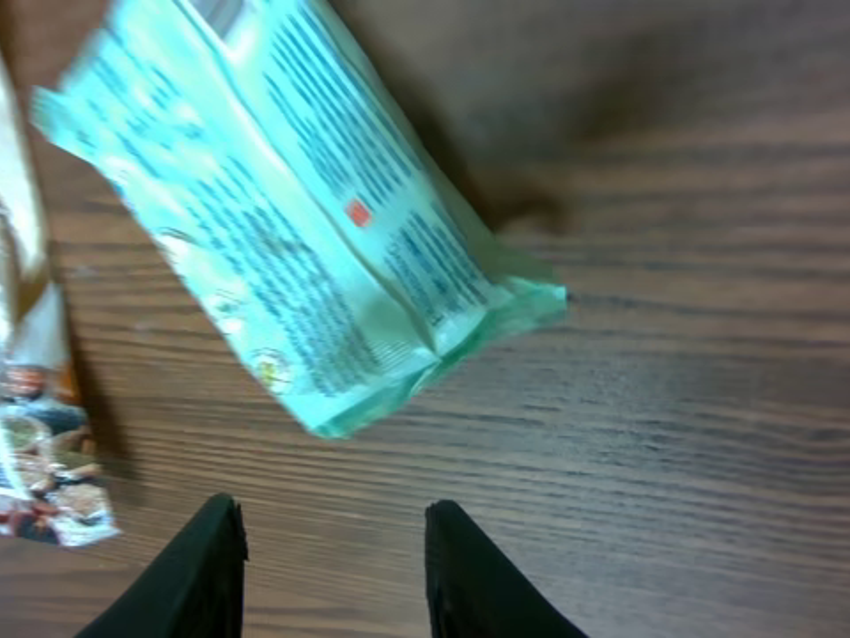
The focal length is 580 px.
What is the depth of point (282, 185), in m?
0.128
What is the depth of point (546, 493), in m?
0.168
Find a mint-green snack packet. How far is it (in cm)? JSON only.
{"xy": [222, 103], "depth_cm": 12.5}
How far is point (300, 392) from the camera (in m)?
0.142
